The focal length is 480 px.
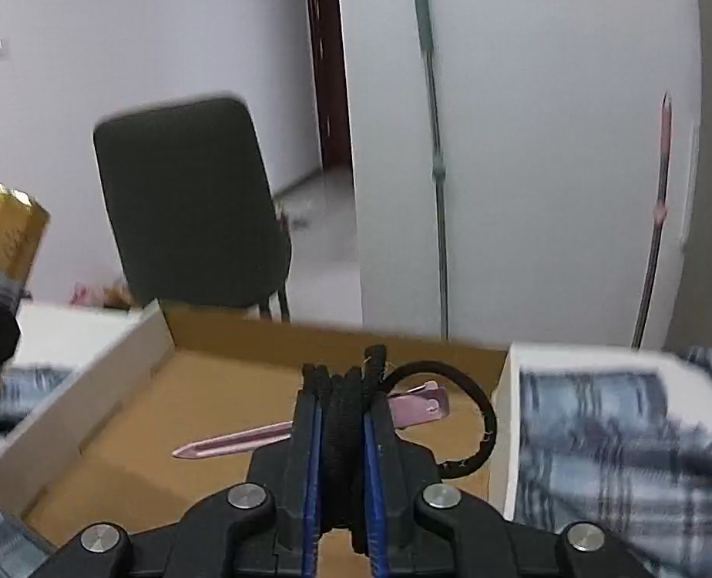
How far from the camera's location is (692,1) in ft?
2.596

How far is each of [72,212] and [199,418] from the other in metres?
1.904

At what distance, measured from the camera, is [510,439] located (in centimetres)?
19.4

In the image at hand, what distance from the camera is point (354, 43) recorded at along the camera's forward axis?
1149mm

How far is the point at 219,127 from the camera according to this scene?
0.892 meters

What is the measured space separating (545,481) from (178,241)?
94.4 centimetres

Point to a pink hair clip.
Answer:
(259,431)

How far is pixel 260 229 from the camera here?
108.7cm

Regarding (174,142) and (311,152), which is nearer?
(174,142)

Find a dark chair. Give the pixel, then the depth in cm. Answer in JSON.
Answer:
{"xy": [189, 208], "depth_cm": 96.0}

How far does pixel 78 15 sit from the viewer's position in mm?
1546

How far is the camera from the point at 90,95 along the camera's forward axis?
68.23 inches

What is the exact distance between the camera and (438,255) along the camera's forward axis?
1335mm

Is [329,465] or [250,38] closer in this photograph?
[329,465]

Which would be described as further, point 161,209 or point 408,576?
point 161,209

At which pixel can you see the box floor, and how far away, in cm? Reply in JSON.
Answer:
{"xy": [151, 446], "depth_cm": 25.0}

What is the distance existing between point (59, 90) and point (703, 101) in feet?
7.330

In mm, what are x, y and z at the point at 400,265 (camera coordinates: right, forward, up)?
(131, 1394, 70)

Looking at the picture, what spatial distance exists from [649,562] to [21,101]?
2073mm

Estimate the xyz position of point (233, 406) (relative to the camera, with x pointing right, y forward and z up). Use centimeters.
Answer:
(-7.6, 28.1, -7.3)
